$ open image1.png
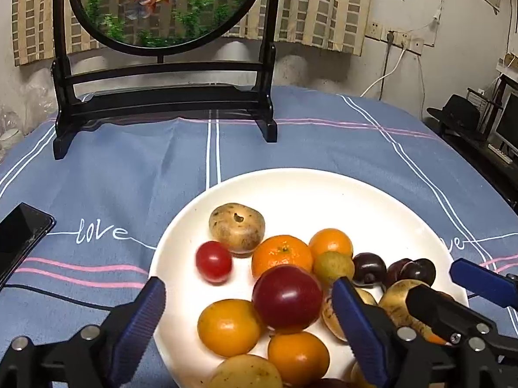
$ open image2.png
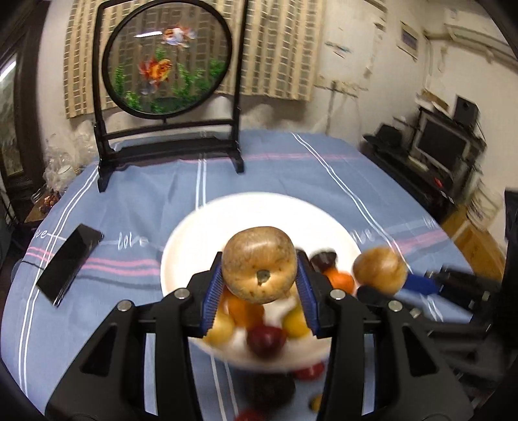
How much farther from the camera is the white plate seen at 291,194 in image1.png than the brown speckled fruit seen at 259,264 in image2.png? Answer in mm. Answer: 172 millimeters.
